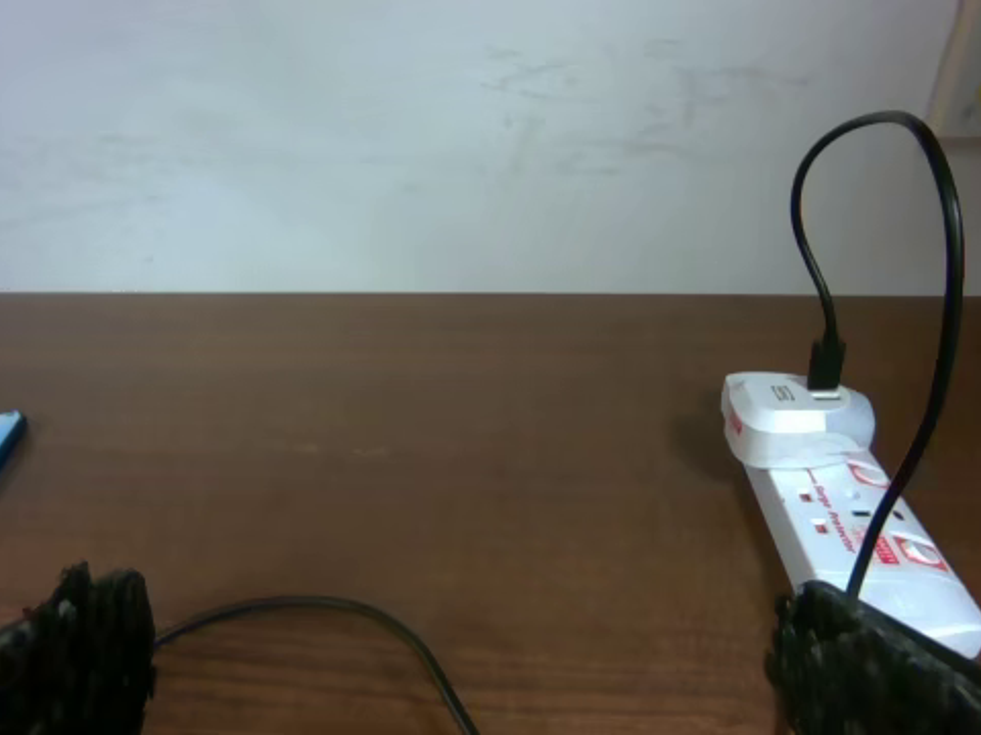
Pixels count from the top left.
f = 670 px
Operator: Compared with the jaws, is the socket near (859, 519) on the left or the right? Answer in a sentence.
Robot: To grasp the socket near (859, 519), the jaws have to slide right.
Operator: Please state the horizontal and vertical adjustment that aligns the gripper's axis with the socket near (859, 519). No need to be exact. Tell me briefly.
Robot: The gripper should go 18cm to the right and 13cm down.
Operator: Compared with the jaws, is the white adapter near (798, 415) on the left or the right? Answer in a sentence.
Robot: To grasp the white adapter near (798, 415), the jaws have to slide right.
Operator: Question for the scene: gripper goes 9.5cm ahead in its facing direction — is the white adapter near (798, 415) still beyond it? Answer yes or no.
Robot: yes
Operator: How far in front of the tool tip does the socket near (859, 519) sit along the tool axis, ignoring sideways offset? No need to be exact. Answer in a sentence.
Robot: The approach depth from the fingertips to the socket near (859, 519) is about 19cm.
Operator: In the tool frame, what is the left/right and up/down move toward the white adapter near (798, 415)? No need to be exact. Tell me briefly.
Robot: Shift 16cm to the right and 9cm down.
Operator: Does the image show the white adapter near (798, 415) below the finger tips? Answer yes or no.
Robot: No.
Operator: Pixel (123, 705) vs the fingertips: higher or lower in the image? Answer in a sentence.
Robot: Pixel (123, 705) is lower in the image.
